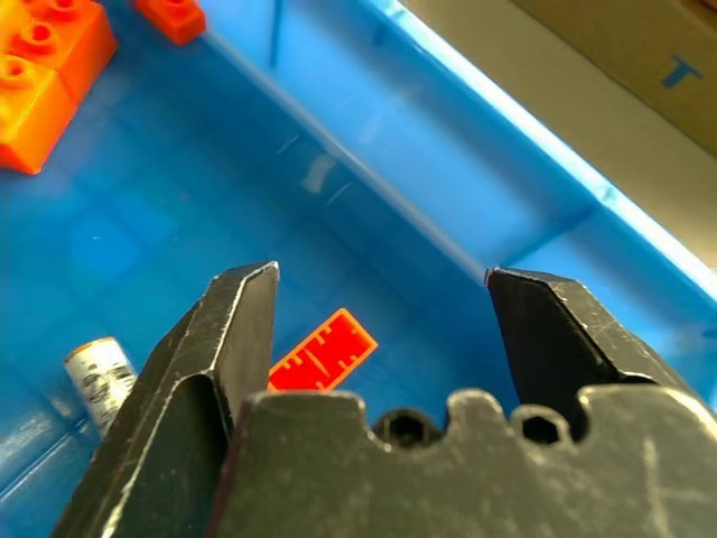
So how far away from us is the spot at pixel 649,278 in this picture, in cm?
11.7
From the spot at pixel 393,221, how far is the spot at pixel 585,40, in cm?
15.3
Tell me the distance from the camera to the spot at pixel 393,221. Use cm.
16.4
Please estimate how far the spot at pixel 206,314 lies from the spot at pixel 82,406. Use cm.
8.3
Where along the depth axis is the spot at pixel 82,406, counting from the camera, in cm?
12.4
